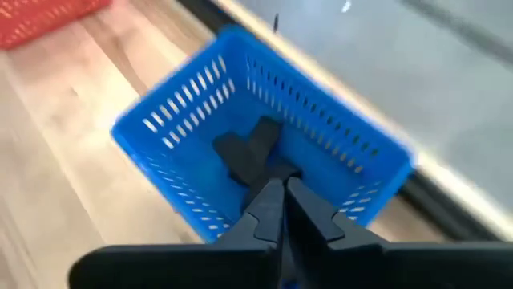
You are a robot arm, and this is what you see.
(1) Measure the sideways offset of the red basket at <30, 17> from the jaws. Roughly is fine.
Solution: left by 241mm
(2) For a straight-on approach to the blue basket at <237, 84>, what lateral and vertical repositioning does the gripper need first? Roughly is fine.
Solution: left by 31mm and up by 26mm
(3) From this vantage point, how far off is the red basket at <30, 17>? Roughly is fine.
Solution: 258mm
(4) From the fingertips, how far forward (along the gripper axis) is the blue basket at <237, 84>? Roughly is fine.
Solution: 127mm
(5) how much up/down does the arm need to go, in the tool frame, to face the red basket at <30, 17> straight on
Roughly is fine.
Solution: up by 84mm
